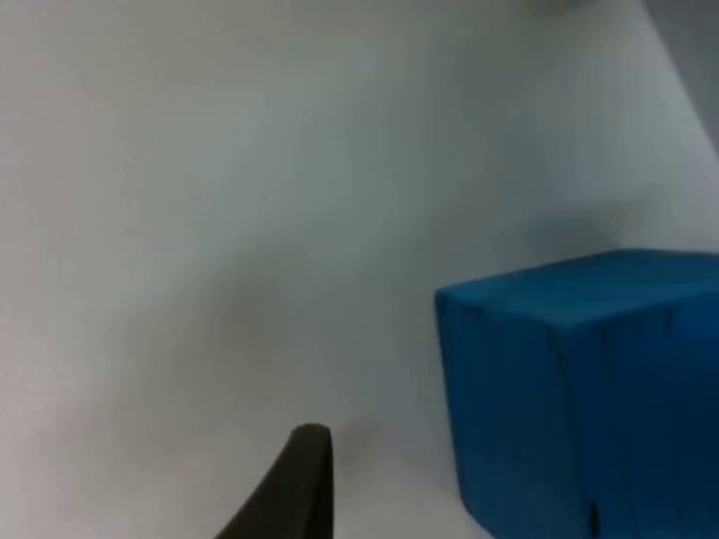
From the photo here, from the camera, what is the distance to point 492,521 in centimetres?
13.9

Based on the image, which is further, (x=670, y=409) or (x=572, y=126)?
(x=572, y=126)

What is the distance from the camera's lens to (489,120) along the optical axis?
0.148 metres

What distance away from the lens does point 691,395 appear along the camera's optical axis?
0.108 meters

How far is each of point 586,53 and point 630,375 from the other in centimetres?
8.2

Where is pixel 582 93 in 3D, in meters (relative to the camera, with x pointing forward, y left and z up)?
(0.154, -0.050, 0.044)

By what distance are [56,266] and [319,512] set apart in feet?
0.225

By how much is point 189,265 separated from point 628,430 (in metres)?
0.083

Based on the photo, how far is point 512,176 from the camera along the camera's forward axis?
0.151 m

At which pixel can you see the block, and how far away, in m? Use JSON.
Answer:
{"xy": [585, 393], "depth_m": 0.103}

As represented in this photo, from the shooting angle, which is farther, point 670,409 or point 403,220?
point 403,220

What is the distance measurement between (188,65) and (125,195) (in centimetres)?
2.7

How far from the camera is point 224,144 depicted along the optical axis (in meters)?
0.132

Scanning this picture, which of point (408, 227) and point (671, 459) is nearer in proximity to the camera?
point (671, 459)

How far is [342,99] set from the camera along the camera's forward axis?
0.453ft

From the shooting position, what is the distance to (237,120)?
0.434 feet

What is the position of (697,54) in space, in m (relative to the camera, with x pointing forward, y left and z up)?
(0.162, -0.079, 0.055)

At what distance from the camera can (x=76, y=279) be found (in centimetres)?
12.7
